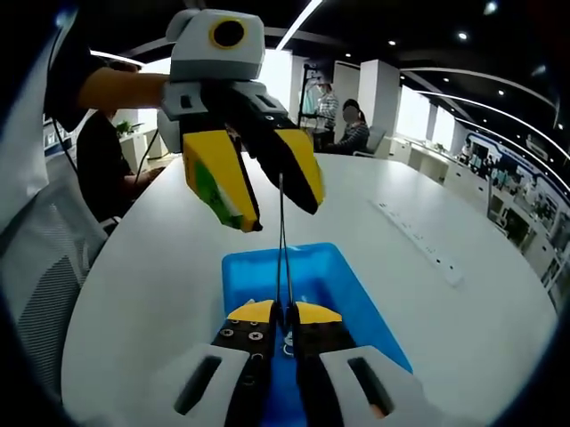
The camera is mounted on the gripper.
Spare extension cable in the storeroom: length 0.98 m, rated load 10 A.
i need the depth for point x=428, y=302
Reply in plain English.
Answer: 18.3 cm or so.
Distance of the blue container at x=356, y=303 from the lens? Reply in plain English.
Answer: 15.5 cm, roughly.
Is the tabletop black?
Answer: No, it's white.
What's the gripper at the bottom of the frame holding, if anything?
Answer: A thin dark cord or wire.
How far are point x=428, y=302 and the blue container at x=356, y=303 from each other? Reply in plain English.
Answer: About 13.7 cm.
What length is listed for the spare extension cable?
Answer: 0.98 m
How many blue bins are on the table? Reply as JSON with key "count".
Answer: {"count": 1}
What's the distance to point x=376, y=146 from the camera position? Reply in plain English.
Answer: About 188.8 cm.
